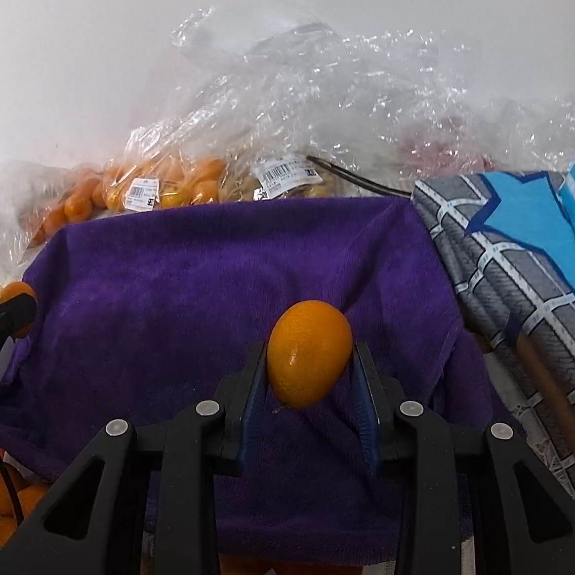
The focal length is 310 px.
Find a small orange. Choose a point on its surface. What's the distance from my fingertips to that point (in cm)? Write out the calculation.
Where the fingertips would meet: pixel (312, 357), depth: about 12.9 cm
Small orange: pixel (310, 344), depth: about 10.1 cm
Ahead = object depth - fingertip depth = 10.1 - 12.9 = -2.8 cm
Right of the fingertips: about -0.1 cm
Down from the fingertips: about -1.3 cm
Straight-line distance = sqrt(ahead^2 + right^2 + down^2) = sqrt((-2.8)^2 + (-0.1)^2 + (-1.3)^2) = 3.1 cm
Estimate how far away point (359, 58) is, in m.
0.259
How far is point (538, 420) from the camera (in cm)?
11.4
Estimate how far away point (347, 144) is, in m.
0.262
